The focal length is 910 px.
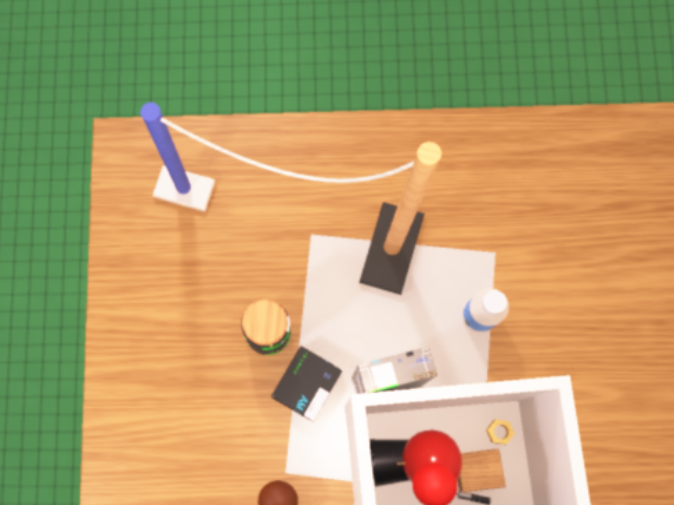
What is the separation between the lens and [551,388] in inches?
44.14

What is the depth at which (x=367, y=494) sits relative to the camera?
1085 millimetres

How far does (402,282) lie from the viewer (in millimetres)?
1354

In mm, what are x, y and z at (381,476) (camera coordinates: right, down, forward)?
(59, 303, 1244)

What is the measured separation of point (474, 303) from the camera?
127.9cm

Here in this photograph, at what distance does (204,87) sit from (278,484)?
1.312 meters

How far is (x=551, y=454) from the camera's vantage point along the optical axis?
1.184 m

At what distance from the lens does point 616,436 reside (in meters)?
1.329

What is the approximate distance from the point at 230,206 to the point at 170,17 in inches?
44.60

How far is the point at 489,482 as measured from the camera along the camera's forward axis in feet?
4.180

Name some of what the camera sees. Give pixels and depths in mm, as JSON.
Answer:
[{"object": "ball", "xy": [277, 501], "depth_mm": 1236}, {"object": "jar", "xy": [266, 327], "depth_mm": 1237}, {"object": "bottle", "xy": [485, 310], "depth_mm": 1259}]

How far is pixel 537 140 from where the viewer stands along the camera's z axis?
142.6 centimetres

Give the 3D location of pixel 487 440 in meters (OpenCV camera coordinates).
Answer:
(0.212, 0.266, 1.318)

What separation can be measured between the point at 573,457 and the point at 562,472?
4.7 centimetres
